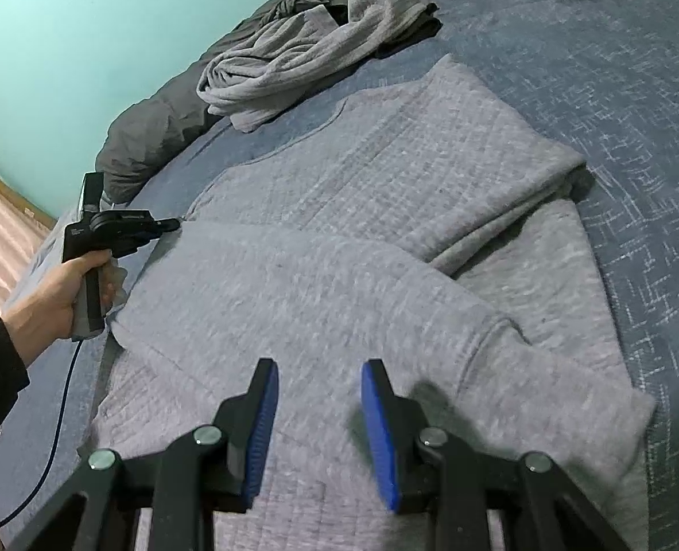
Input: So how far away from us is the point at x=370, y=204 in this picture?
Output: approximately 22.6 cm
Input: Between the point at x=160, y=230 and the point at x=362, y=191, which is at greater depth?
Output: the point at x=160, y=230
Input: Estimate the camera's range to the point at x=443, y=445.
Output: approximately 7.4 cm
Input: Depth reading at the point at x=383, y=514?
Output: approximately 11.3 cm
